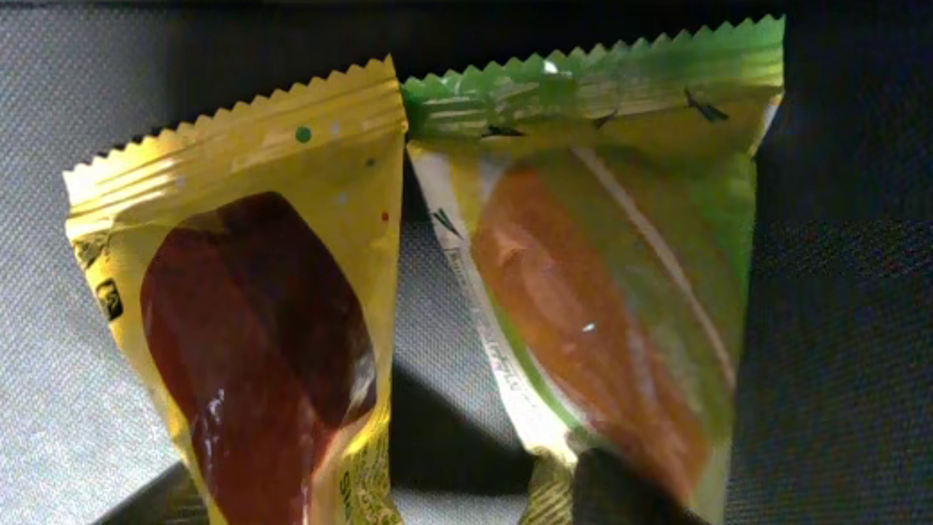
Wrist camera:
Input: Suppose the image were accidentally flipped horizontally. Would the green packet @ column 581, row 149 then show up to the right or left of the crinkled yellow snack packet @ column 235, row 219?
(A) right
(B) left
Output: B
Input: Would a rightward swipe starting at the crinkled yellow snack packet @ column 235, row 219, as seen by the camera, head toward the green packet @ column 581, row 149?
(A) no
(B) yes
Output: B
